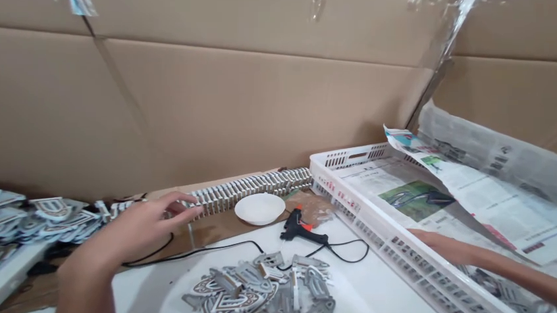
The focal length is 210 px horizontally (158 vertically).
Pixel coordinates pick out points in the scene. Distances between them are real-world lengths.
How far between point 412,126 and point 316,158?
0.459 metres

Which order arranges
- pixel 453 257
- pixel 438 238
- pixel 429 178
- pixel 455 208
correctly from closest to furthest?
pixel 453 257
pixel 438 238
pixel 455 208
pixel 429 178

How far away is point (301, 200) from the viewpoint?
55.2 cm

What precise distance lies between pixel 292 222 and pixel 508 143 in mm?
530

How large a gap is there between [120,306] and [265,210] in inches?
12.10

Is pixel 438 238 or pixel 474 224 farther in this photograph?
pixel 474 224

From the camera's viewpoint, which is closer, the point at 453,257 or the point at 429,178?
the point at 453,257

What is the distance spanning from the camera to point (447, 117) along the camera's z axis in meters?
0.481

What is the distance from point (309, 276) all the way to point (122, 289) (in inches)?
12.81

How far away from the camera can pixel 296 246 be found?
0.439 m

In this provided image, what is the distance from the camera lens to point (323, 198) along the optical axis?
55.0cm

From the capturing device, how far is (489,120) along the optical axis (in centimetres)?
49.4

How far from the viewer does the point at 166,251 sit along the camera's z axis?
444 mm

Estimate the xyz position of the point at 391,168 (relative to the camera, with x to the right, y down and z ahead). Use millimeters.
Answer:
(392, 54, 663)

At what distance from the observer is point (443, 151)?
0.598 meters

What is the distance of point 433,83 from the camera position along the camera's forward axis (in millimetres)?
646

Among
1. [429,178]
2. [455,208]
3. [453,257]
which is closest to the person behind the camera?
[453,257]

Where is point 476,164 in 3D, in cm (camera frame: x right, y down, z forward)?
(57.2, 2.7, 51.2)

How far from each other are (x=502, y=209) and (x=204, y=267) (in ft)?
2.189

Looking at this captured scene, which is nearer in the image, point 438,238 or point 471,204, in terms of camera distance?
point 438,238

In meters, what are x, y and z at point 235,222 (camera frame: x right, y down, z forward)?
(-0.103, 0.217, 0.511)

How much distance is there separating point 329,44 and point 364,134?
359 millimetres

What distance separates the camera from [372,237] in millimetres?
424
